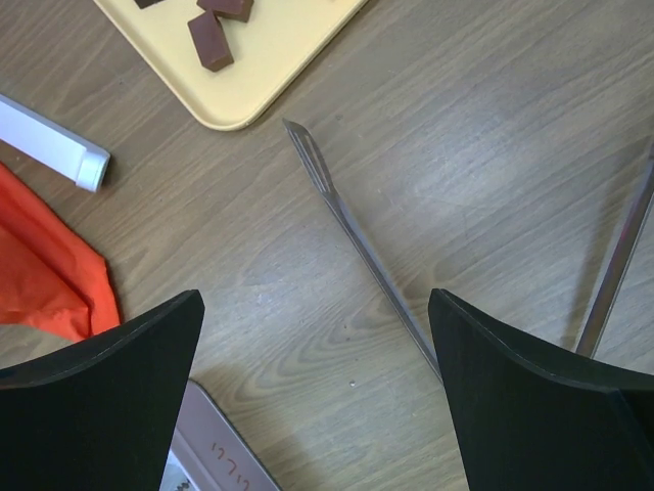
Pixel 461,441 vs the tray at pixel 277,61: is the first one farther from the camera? nope
